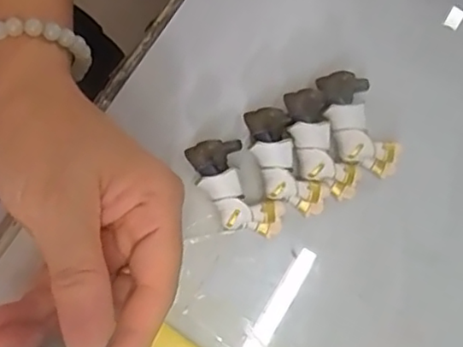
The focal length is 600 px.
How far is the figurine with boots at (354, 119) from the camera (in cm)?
26.6
